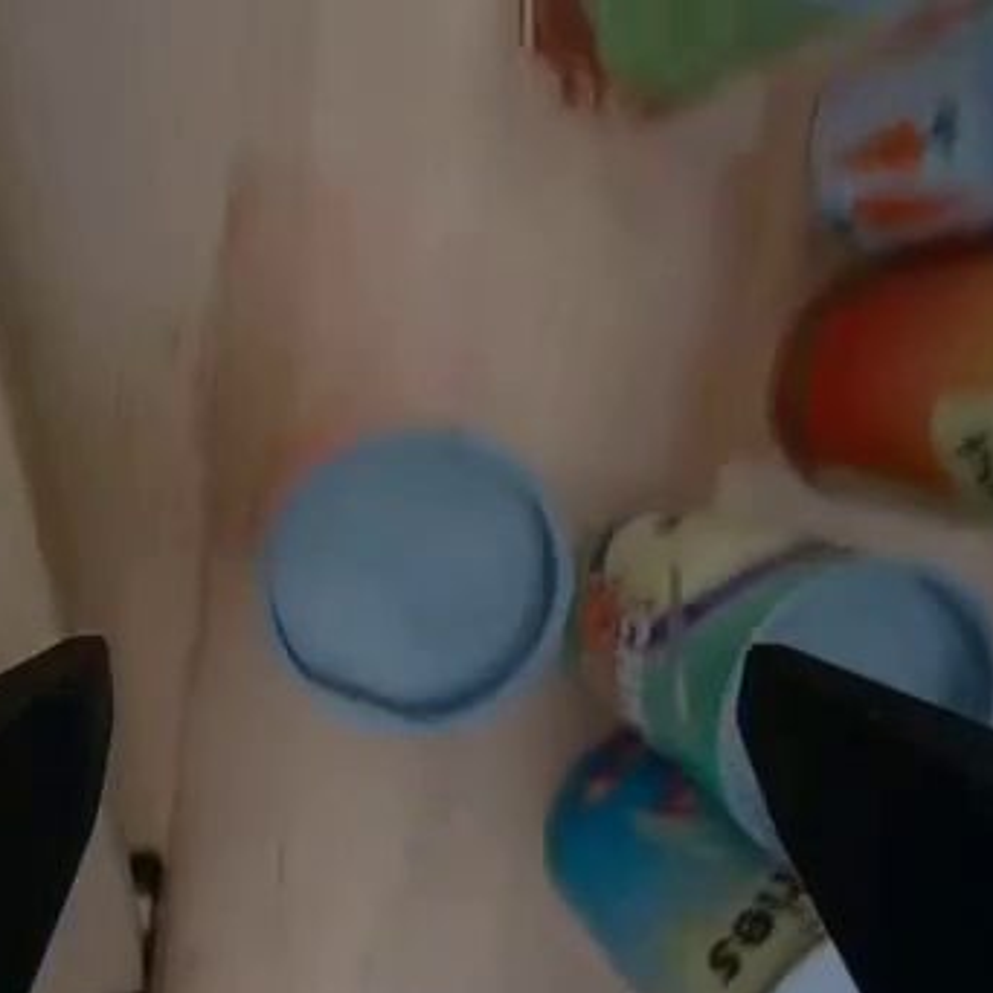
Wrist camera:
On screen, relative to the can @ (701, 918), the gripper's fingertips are higher.
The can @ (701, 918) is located 12.5 cm from the end effector's fingertips.
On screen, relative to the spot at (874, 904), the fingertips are higher.
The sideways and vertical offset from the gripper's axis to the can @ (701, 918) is 6.1 cm right and 9.0 cm down.
